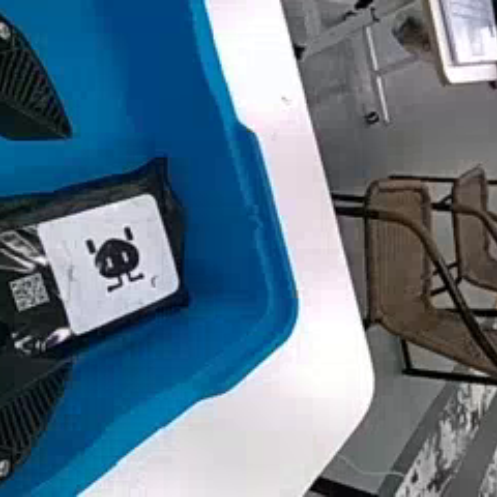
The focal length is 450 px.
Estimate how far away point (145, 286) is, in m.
0.23
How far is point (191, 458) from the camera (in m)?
0.30
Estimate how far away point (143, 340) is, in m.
0.25
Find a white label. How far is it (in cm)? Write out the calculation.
Position in the image: (106, 243)
Edge pixels: (95, 210), (129, 312)
Size in pixels = √((129 − 95)² + (312 − 210)²) = 108 px
Physical size ≈ 5.3 cm
Depth = focal length × physical size / size in pixels = 450 × 5.3 / 108 = 22.1 cm
